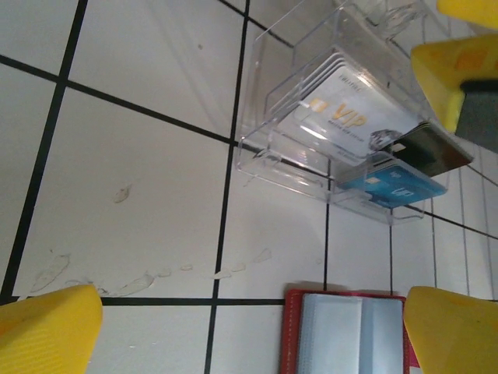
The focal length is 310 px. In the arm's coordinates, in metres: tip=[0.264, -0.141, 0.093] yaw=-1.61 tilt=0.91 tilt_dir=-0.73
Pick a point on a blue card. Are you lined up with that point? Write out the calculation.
Blue card: pixel (394, 186)
Going straight down, the gripper lands at: (148, 279)
Error right in the image: about 0.189 m
Error up in the image: about 0.065 m
Image right, in the arm's axes = (cos(yaw), sin(yaw)) = (cos(-1.61), sin(-1.61)) = (-0.039, -0.999)
Image up, in the arm's axes = (-sin(yaw), cos(yaw)) = (0.999, -0.039)
Move = error right * image right + error up * image up = 0.189 * (-0.039, -0.999) + 0.065 * (0.999, -0.039) = (0.058, -0.191) m
Target = tip + move = (0.264, -0.141) + (0.058, -0.191) = (0.322, -0.332) m
Length of the move = sqrt(0.058^2 + (-0.191)^2) = 0.200 m
Lined up (within 0.02 m)? 0.200 >= 0.02, so no
